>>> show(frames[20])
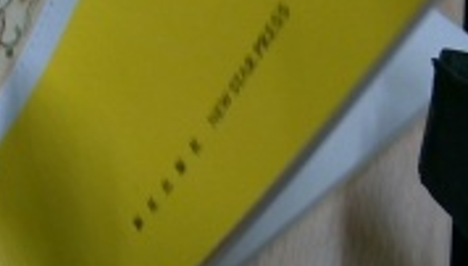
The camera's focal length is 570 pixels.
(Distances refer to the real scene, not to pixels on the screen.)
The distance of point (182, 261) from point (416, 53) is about 7.5 cm.
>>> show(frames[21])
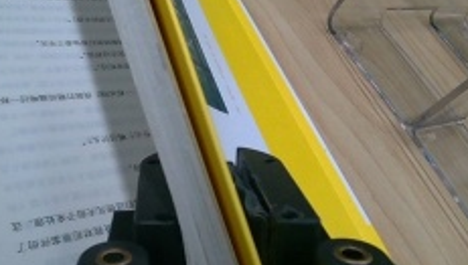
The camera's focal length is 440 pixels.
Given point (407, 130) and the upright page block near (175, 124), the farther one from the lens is point (407, 130).
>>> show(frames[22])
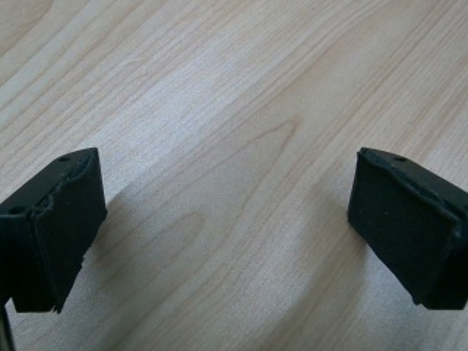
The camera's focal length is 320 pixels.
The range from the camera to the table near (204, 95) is 12.1 cm.
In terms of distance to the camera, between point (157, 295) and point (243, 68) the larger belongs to point (243, 68).
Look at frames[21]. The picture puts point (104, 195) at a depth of 14.0 cm.
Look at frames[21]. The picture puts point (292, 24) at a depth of 25.9 cm.
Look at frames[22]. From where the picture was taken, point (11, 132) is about 10.8 cm away.
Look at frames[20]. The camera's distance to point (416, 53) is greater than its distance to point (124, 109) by 4.0 cm.
